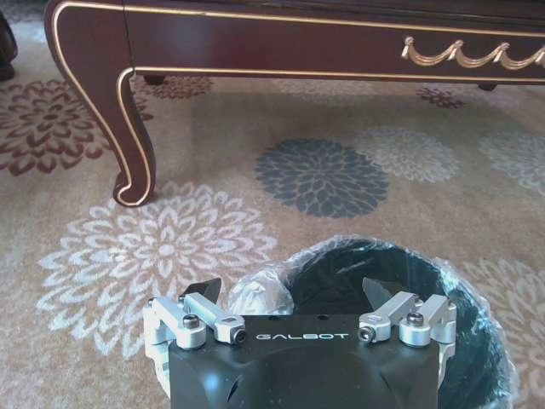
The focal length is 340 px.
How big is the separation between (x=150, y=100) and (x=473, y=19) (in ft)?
3.153

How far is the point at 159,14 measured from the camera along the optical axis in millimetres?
517

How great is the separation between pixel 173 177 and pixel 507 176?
992 millimetres

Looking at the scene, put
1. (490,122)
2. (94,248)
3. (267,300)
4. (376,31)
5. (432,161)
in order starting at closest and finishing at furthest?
(267,300), (376,31), (94,248), (432,161), (490,122)

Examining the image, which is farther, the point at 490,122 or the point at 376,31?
the point at 490,122

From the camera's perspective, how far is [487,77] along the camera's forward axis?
0.727 meters

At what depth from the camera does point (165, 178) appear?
2.791ft

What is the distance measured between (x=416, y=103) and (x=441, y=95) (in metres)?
0.189

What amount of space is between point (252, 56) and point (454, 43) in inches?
15.73

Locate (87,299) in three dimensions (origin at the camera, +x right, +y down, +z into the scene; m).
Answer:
(-0.326, 0.158, 0.581)

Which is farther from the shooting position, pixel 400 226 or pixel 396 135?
pixel 396 135

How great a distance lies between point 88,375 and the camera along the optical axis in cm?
49.1

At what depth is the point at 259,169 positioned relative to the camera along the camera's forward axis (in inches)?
36.28

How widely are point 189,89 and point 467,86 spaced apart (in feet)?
4.288

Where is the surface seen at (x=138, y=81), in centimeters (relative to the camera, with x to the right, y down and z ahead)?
(-51.8, -48.5, 127.2)

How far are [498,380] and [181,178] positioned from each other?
0.749 metres

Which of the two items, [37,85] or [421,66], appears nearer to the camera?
[421,66]

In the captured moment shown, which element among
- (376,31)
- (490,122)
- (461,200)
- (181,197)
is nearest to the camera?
(376,31)

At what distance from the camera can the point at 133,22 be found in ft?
1.695

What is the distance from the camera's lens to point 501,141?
3.959ft

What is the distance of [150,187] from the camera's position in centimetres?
74.3

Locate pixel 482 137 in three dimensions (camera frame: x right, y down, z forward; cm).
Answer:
(75.4, -25.8, 120.8)

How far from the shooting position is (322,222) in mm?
789
